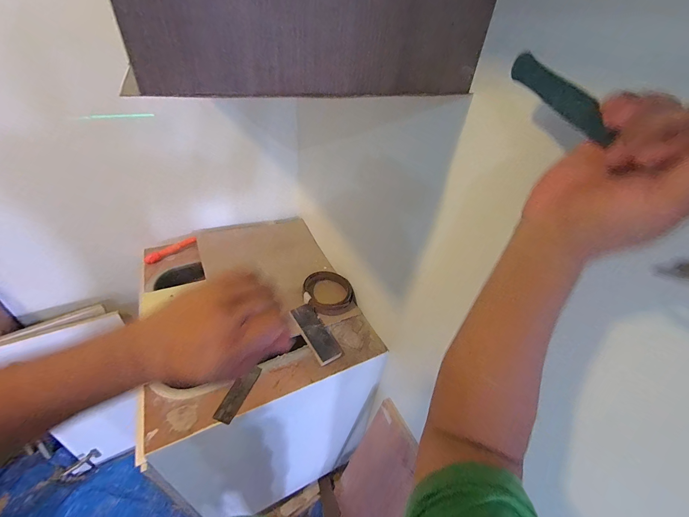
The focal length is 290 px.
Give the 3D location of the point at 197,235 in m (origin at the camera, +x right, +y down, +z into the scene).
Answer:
(-0.508, -0.080, 1.016)

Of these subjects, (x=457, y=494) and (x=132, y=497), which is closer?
(x=457, y=494)

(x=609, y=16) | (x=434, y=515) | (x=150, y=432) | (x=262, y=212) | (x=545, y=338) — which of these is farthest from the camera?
(x=262, y=212)

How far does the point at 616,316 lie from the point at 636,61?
30.1cm

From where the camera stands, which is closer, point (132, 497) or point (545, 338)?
point (545, 338)

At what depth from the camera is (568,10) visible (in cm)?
37.1

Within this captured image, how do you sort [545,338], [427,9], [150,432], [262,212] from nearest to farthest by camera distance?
[545,338] → [427,9] → [150,432] → [262,212]

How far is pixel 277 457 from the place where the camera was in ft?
2.881

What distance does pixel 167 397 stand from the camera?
2.089 ft

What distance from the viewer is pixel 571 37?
0.376 m

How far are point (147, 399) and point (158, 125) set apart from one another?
29.76 inches

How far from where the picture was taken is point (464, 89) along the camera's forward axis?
386mm

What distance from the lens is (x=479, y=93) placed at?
0.377 metres

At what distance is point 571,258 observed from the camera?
22.1 cm

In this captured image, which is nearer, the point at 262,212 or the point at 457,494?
the point at 457,494

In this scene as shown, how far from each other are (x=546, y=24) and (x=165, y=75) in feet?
1.508

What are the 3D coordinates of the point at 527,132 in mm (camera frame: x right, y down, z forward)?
(211, -145, 339)

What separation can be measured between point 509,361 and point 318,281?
0.662 m

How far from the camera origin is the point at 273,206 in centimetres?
111.1

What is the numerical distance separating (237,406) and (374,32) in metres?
0.689

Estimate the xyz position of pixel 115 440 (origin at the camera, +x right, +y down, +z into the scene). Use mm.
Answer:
(-959, 764, 1237)

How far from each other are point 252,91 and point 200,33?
2.14 inches

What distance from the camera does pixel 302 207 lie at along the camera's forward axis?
3.699 ft
